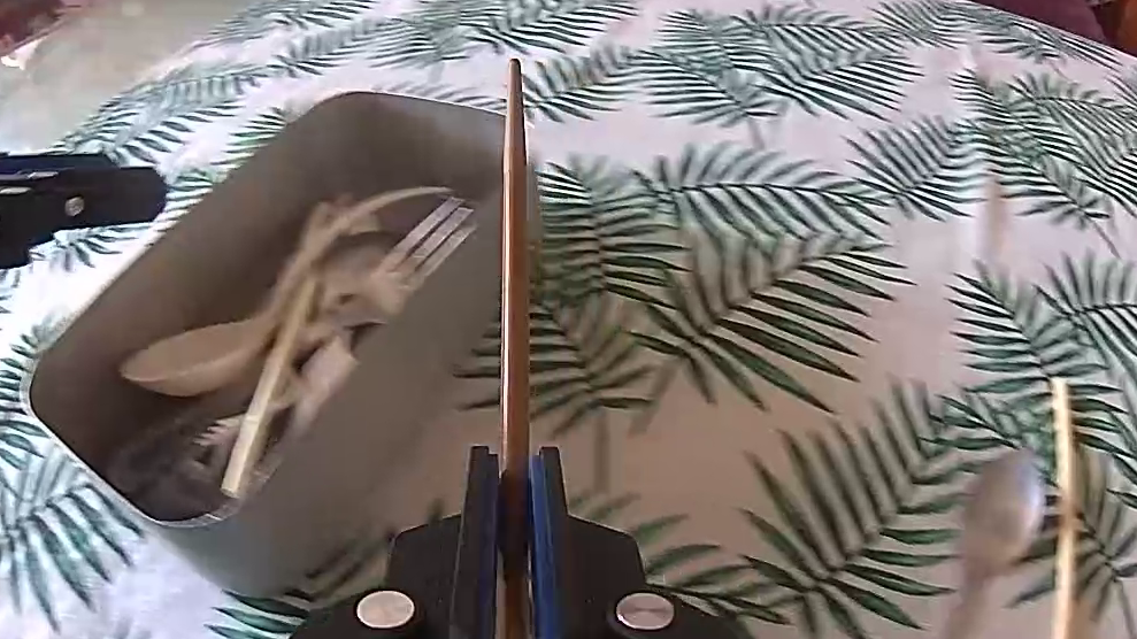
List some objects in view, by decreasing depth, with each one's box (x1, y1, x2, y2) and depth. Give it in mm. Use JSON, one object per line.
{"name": "cardboard box", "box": [30, 93, 502, 594], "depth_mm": 294}
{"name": "metal fork", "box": [376, 197, 474, 298], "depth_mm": 281}
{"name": "beige spoon", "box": [121, 187, 446, 398], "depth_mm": 250}
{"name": "light wooden chopstick", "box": [222, 272, 321, 498], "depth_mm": 213}

